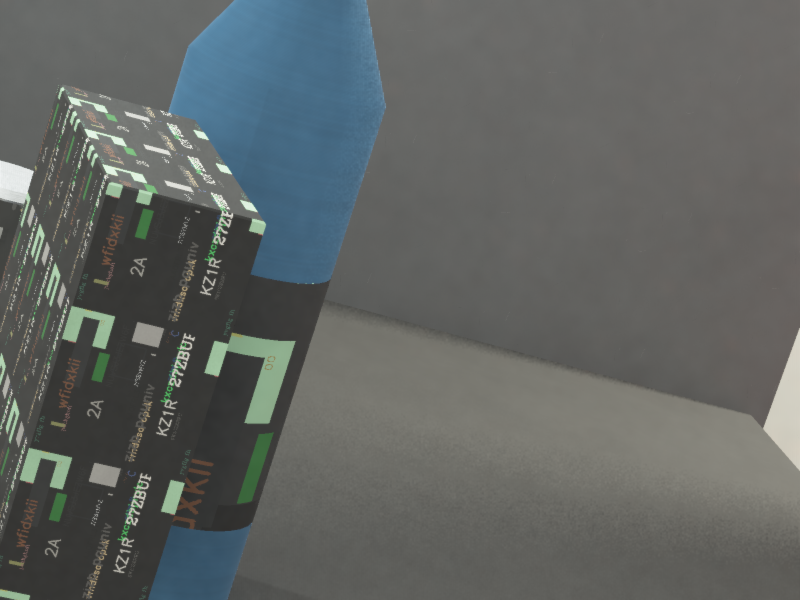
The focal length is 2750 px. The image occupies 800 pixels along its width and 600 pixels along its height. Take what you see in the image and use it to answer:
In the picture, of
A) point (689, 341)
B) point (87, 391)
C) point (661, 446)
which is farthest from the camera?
point (689, 341)

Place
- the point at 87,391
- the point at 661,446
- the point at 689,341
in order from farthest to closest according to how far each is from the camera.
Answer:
the point at 689,341, the point at 661,446, the point at 87,391

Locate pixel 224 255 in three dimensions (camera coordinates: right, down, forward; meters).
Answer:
(-0.062, -0.016, 0.977)

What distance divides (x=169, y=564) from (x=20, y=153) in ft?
2.17

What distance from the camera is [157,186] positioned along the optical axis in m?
0.98

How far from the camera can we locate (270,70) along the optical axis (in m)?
1.13

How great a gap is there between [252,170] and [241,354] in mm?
79

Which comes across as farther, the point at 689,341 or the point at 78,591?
the point at 689,341

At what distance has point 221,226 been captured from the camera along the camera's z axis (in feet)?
3.19

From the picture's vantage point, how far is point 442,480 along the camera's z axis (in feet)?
4.99

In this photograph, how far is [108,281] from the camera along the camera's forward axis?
97.0 cm

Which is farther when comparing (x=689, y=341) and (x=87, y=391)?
(x=689, y=341)

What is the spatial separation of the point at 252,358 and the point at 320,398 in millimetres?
445

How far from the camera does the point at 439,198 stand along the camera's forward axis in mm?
1838

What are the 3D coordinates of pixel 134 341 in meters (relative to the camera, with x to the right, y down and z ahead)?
(-0.094, 0.015, 0.979)

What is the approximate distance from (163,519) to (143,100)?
0.82 m

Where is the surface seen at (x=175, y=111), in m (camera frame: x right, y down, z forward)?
(-0.095, -0.079, 1.159)

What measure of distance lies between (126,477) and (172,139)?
0.15 meters

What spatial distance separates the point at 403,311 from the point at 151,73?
0.774 feet

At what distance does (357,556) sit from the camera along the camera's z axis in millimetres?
1348

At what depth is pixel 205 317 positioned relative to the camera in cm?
98.2

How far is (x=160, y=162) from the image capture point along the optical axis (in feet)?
3.35
